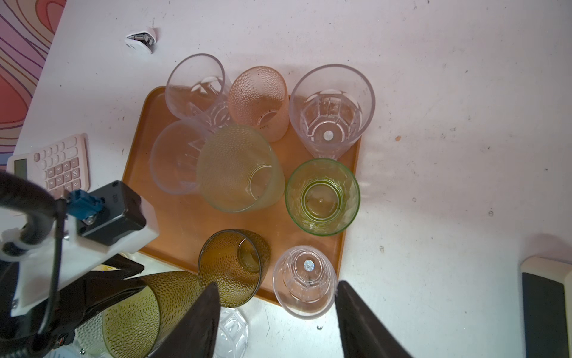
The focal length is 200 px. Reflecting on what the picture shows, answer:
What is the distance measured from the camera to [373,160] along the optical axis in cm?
26.8

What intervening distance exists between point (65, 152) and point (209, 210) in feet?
1.119

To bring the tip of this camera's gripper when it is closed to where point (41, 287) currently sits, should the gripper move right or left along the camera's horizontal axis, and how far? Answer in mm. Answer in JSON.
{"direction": "left", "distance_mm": 165}

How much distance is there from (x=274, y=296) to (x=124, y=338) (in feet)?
0.556

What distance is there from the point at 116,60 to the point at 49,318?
47.2 centimetres

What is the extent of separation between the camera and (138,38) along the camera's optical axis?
1.274 feet

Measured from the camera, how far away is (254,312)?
276 millimetres

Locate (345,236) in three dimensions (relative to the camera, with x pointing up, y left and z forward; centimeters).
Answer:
(-7.0, -9.0, 25.3)

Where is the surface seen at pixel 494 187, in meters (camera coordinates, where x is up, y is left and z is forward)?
(-0.011, -0.256, 0.231)

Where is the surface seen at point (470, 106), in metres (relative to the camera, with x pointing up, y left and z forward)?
(0.083, -0.247, 0.250)

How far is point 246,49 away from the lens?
0.348 metres

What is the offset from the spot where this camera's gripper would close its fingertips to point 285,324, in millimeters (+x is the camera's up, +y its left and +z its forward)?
(-131, -17, 169)

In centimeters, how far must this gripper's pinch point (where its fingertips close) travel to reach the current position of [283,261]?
13.1

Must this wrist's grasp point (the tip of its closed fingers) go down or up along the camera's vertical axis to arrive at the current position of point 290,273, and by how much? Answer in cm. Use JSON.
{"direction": "down", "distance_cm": 6.0}

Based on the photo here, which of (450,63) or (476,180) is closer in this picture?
(476,180)

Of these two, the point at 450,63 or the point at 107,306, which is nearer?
the point at 107,306

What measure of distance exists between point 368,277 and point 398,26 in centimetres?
32.8

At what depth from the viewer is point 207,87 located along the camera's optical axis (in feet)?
0.968

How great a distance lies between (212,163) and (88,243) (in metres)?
0.111

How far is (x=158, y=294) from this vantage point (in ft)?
0.722

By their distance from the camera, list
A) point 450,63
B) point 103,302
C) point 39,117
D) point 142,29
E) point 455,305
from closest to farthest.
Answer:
point 103,302, point 455,305, point 450,63, point 142,29, point 39,117

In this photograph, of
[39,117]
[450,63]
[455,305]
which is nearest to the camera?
[455,305]

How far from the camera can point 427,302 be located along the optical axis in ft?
0.753

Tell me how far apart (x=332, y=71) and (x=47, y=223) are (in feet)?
0.863

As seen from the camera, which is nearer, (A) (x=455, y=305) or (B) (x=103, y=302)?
(B) (x=103, y=302)

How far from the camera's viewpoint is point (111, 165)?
0.384m

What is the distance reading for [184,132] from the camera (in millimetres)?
259
